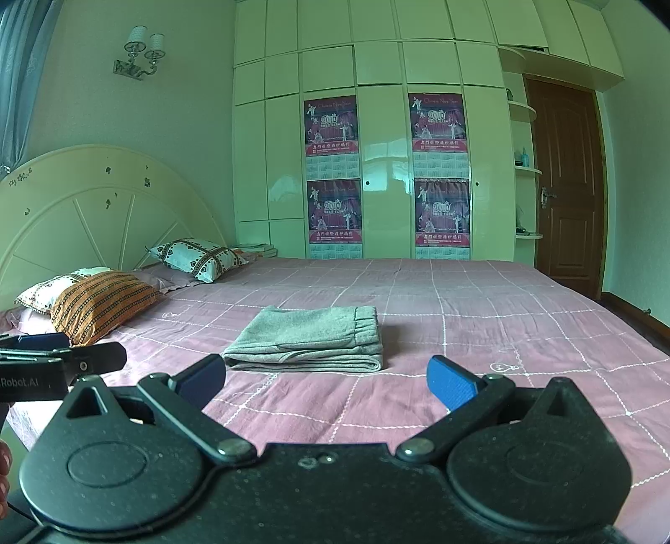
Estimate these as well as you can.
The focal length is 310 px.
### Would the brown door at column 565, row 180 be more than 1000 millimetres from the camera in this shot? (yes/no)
yes

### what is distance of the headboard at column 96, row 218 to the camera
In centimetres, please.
It's 110.4 centimetres away.

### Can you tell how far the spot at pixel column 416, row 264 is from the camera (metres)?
1.468 metres, roughly.

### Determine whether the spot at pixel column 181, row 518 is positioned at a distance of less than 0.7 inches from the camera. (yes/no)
no

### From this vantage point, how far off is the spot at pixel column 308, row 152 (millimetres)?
Looks like 2136 millimetres.

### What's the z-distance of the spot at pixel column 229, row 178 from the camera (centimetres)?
The spot at pixel column 229, row 178 sits about 224.4 centimetres away.

